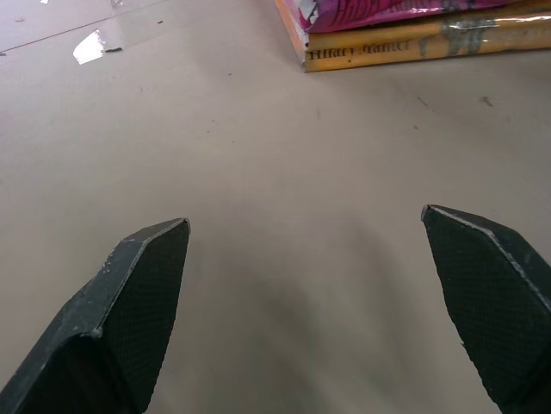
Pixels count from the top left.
[INFO] point (343, 57) camera depth: 18.5 cm.
[INFO] depth to point (34, 104): 16.3 cm.
[INFO] point (34, 104) distance from point (50, 141): 3.0 cm.
[INFO] estimated depth of point (50, 141): 14.9 cm.
